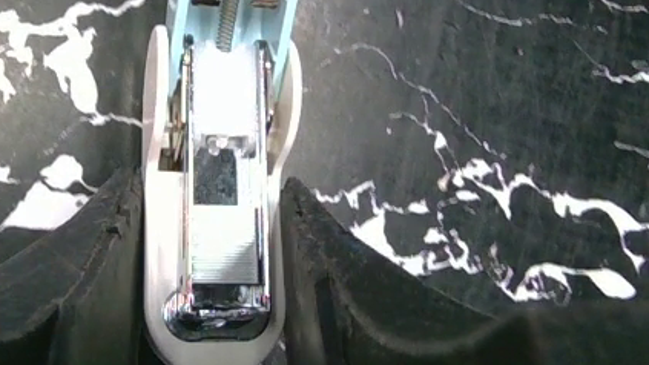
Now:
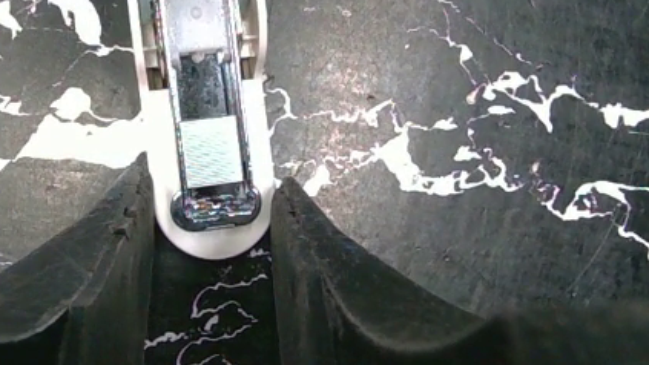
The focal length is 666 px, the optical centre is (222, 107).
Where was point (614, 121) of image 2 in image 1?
[562, 211]
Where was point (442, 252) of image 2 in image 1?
hidden
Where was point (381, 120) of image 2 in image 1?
[361, 201]
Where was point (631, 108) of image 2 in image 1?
[576, 197]
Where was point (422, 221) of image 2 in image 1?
hidden
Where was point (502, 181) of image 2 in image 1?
[464, 263]
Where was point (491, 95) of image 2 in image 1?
[460, 182]
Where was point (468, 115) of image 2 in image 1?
[439, 200]
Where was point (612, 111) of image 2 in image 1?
[561, 200]
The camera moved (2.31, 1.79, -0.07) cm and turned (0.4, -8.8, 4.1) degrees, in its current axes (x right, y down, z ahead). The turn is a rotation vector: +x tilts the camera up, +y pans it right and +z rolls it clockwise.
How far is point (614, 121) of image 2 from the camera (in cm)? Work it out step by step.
Match in image 1: (562, 211)
Lens distortion: small
Corrected for the turn = (562, 211) rotated by (-0.4, 8.8, -4.1) degrees = (711, 195)
Disparity in x = 711 - 614 = 97 px
Pixels from centre = 711 - 222 = 489 px
Depth = (focal length * move right - pixels from centre * move ahead) / disparity = (666 * 2.31 - 489 * (-0.07)) / 97 = (1538.46 - (-34.23)) / 97 = 1572.69 / 97 = 16.2 cm
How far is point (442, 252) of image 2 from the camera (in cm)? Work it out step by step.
Match in image 1: hidden, so can't triangulate
Depth ≈ 15.7 cm
